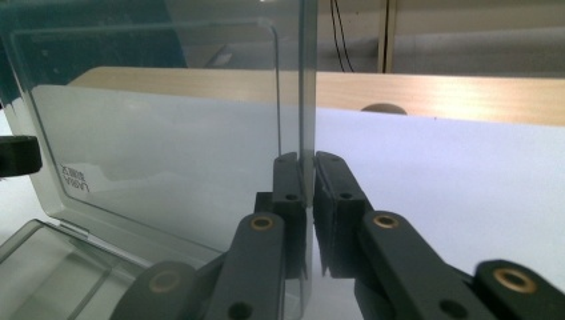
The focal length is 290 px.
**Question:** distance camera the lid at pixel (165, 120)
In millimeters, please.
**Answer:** 151 mm.

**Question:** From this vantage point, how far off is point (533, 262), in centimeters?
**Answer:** 16 cm.

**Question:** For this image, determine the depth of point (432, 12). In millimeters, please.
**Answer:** 1201 mm.

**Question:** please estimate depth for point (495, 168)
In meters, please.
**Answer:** 0.20 m.

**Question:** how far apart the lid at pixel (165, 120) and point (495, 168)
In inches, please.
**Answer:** 9 in.

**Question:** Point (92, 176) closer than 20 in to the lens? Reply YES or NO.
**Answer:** YES.

